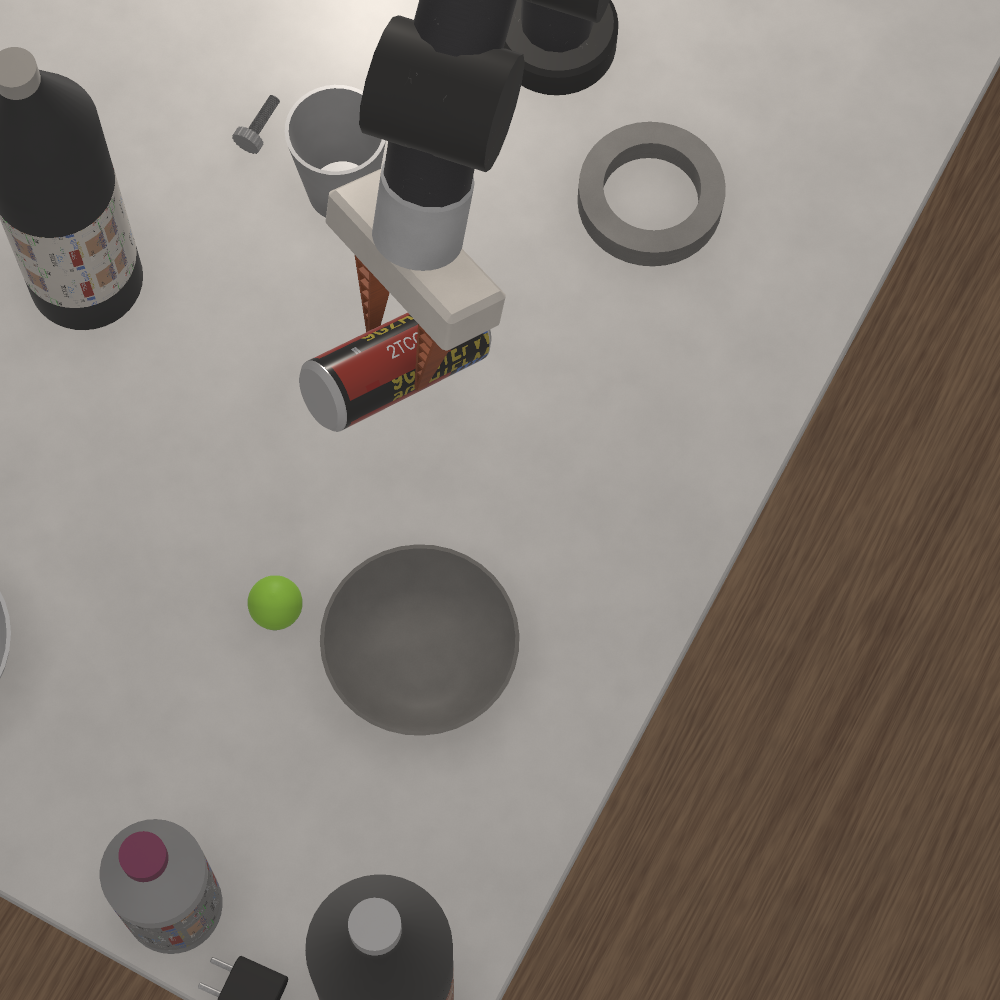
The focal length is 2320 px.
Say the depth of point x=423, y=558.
Approximately 1.69m
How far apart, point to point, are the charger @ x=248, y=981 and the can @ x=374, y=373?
Approximately 0.42m
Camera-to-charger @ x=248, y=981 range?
Approximately 1.59m
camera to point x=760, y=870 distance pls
Approximately 2.32m
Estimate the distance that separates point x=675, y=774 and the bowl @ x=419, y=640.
Approximately 0.73m
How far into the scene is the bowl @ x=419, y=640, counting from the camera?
Approximately 1.69m
